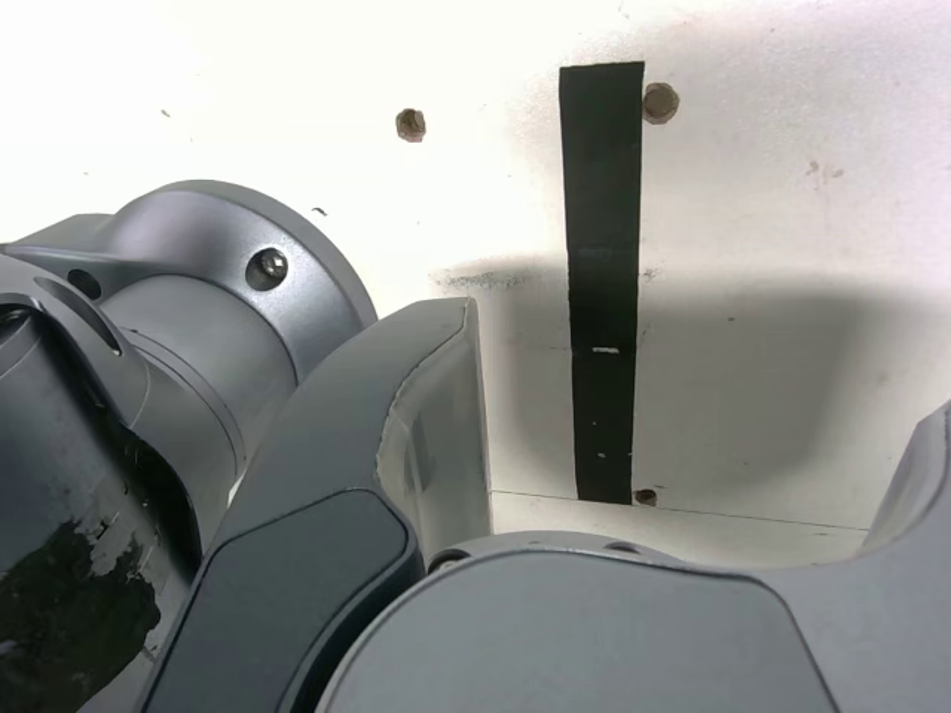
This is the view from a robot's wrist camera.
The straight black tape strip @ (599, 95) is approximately 1.9cm in width.
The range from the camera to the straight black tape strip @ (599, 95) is 14.2cm.
